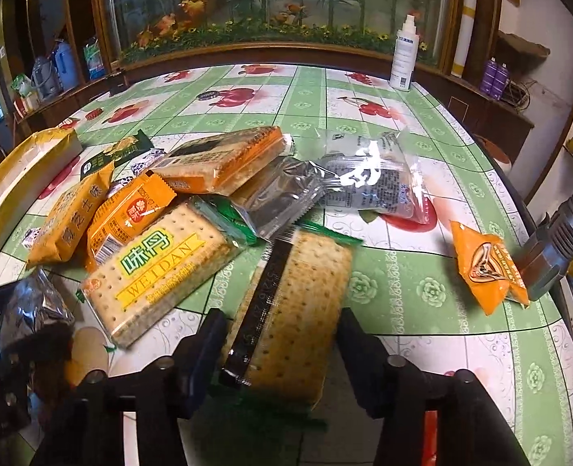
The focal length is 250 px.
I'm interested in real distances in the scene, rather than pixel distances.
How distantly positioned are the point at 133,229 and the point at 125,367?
0.086m

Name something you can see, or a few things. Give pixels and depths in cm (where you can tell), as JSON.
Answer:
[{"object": "small orange packet", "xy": [488, 266], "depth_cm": 13.4}, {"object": "metal flashlight", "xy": [565, 234]}, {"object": "white spray bottle", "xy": [404, 58], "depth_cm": 36.8}, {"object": "clear grey packet", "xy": [373, 181]}, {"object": "green-edged cracker packet", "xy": [300, 307], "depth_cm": 10.8}]

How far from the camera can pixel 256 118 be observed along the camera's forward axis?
0.281 metres

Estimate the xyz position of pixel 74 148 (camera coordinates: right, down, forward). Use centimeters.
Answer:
(-29.4, -12.6, 24.3)

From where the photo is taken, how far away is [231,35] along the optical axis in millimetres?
938

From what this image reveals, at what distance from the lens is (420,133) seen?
284 millimetres

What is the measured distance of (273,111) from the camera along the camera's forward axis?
0.968 ft

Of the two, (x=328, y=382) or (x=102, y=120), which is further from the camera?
(x=102, y=120)

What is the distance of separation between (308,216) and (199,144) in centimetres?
9.7

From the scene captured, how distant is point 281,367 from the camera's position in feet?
0.297

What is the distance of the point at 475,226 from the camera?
176mm

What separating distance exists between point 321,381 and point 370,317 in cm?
5.0

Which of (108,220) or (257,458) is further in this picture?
(108,220)

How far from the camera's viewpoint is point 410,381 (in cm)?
6.1

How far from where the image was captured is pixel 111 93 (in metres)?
0.464

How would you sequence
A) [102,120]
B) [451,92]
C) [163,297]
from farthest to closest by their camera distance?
1. [451,92]
2. [102,120]
3. [163,297]

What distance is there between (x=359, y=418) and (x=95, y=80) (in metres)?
1.739

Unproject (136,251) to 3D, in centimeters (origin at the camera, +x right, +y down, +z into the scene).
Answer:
(-8.6, 1.0, 12.6)
